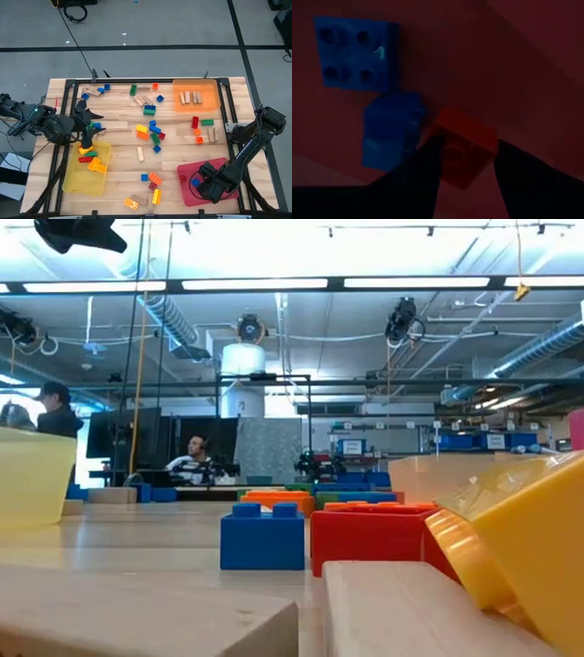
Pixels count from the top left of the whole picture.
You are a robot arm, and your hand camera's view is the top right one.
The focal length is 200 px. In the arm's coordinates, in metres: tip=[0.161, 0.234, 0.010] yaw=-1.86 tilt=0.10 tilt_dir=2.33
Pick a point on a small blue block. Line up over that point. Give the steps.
Small blue block: at (391, 137)
Spot straight below the gripper: (469, 143)
Offset right in the picture ≈ -0.038 m
Offset up in the picture ≈ 0.012 m
Picture right, in the arm's axes = (cos(yaw), sin(yaw)) = (cos(-1.86), sin(-1.86)) = (-0.285, -0.958)
Picture up, in the arm's axes = (-sin(yaw), cos(yaw)) = (0.958, -0.285)
Move = offset right × picture right + offset up × picture up = -0.038 × (-0.285, -0.958) + 0.012 × (0.958, -0.285) = (0.022, 0.033) m
Target = tip + move = (0.161, 0.234) + (0.022, 0.033) = (0.183, 0.267) m
Length of the move = √(0.022² + 0.033²) = 0.040 m
Already lined up (within 0.02 m)? 0.040 ≥ 0.02, so no
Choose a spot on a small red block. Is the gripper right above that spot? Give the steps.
Small red block: at (460, 151)
Spot straight below the gripper: (469, 143)
Offset right in the picture ≈ -0.005 m
Offset up in the picture ≈ 0.003 m
Picture right, in the arm's axes = (cos(yaw), sin(yaw)) = (cos(-1.86), sin(-1.86)) = (-0.285, -0.958)
Picture up, in the arm's axes = (-sin(yaw), cos(yaw)) = (0.958, -0.285)
Move = offset right × picture right + offset up × picture up = -0.005 × (-0.285, -0.958) + 0.003 × (0.958, -0.285) = (0.004, 0.004) m
Target = tip + move = (0.161, 0.234) + (0.004, 0.004) = (0.165, 0.238) m
Length of the move = √(0.004² + 0.004²) = 0.006 m
Lined up (within 0.02 m)? 0.006 < 0.02, so yes
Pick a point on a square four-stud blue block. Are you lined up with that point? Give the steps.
Square four-stud blue block: at (355, 54)
Spot straight below the gripper: (469, 143)
Offset right in the picture ≈ -0.052 m
Offset up in the picture ≈ 0.049 m
Picture right, in the arm's axes = (cos(yaw), sin(yaw)) = (cos(-1.86), sin(-1.86)) = (-0.285, -0.958)
Picture up, in the arm's axes = (-sin(yaw), cos(yaw)) = (0.958, -0.285)
Move = offset right × picture right + offset up × picture up = -0.052 × (-0.285, -0.958) + 0.049 × (0.958, -0.285) = (0.062, 0.036) m
Target = tip + move = (0.161, 0.234) + (0.062, 0.036) = (0.223, 0.270) m
Length of the move = √(0.062² + 0.036²) = 0.072 m
Lined up (within 0.02 m)? 0.072 ≥ 0.02, so no
